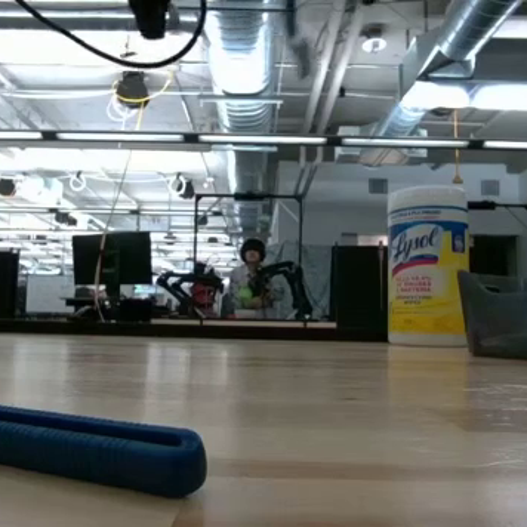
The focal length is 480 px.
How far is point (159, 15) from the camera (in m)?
0.39
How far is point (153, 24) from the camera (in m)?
0.40
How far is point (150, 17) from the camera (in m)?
0.39
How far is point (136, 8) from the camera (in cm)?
38.1
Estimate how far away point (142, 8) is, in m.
0.38
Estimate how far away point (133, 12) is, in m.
0.39
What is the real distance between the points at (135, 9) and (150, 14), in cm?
1.2
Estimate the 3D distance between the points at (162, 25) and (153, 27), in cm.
0.7
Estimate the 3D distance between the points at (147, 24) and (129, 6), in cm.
1.8
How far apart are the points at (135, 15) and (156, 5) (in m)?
0.02
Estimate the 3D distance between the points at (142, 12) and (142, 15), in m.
0.003
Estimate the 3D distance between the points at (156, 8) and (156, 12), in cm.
0.4
